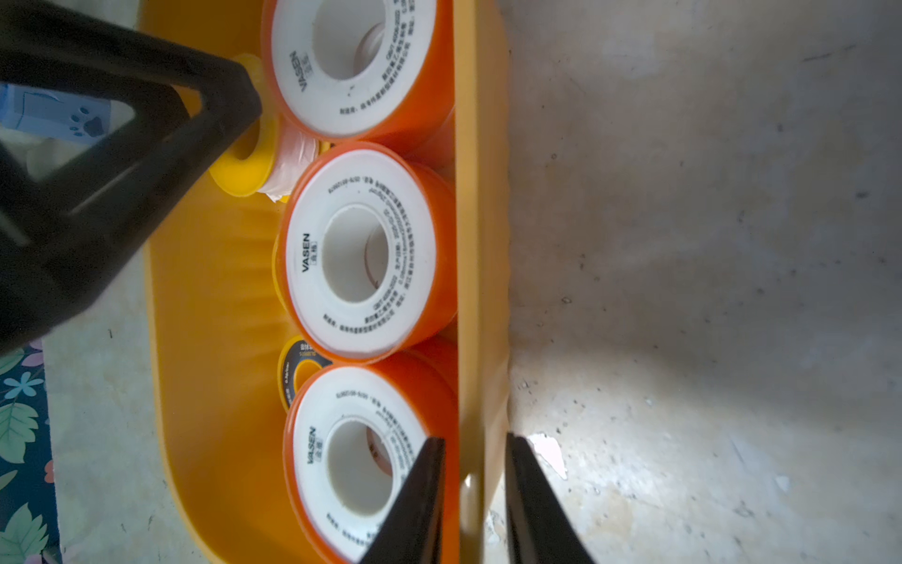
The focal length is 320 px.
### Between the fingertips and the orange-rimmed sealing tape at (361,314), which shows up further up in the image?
the orange-rimmed sealing tape at (361,314)

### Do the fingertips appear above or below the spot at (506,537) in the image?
above

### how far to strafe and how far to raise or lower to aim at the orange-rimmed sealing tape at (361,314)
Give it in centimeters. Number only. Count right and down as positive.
(-3.4, -2.9)

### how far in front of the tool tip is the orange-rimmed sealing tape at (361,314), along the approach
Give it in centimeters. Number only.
2.7

